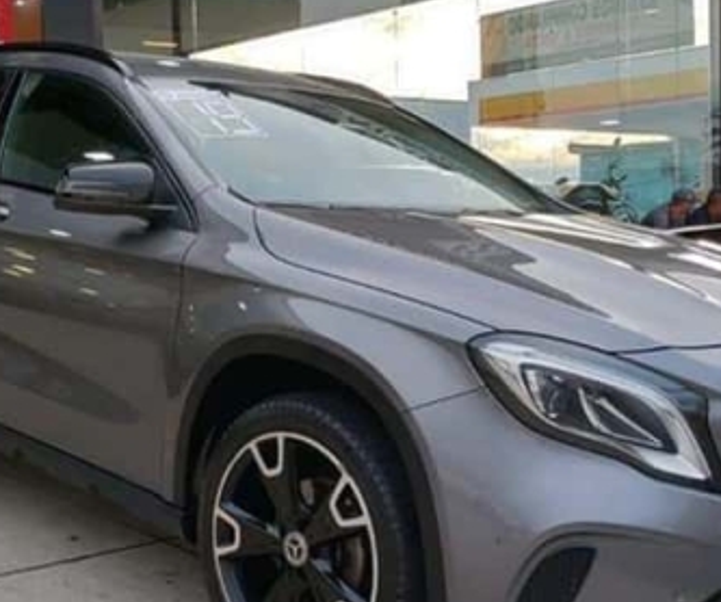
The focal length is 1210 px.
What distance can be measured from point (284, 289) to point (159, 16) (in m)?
6.94

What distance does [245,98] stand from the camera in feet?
12.9

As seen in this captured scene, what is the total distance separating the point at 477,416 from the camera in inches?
102

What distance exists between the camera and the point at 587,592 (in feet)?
8.32

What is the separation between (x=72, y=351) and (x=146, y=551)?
84 centimetres

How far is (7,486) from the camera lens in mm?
4669

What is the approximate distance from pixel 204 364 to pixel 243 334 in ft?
0.58

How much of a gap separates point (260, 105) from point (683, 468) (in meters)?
1.97

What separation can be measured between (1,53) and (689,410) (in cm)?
291

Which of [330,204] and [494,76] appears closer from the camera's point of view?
[330,204]

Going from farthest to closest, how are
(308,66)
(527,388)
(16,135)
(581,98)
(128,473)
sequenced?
(581,98)
(308,66)
(16,135)
(128,473)
(527,388)

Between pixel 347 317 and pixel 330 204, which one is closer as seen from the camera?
pixel 347 317

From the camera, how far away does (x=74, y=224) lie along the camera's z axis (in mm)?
3609

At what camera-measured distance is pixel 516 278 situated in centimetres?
288

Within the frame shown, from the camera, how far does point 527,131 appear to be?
12438mm

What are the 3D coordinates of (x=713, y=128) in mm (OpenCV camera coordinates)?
(3883, -1901, 13878)

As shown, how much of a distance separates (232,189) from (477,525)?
128cm

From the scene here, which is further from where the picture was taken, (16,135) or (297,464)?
(16,135)

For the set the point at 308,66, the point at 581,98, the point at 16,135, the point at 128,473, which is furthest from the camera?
the point at 581,98

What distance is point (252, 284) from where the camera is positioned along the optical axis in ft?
10.0

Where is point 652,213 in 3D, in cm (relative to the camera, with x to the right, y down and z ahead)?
(313, -94, 1342)

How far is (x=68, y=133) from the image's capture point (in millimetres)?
3899

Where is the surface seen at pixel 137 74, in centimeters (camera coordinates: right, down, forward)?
(-70, -71, 379)
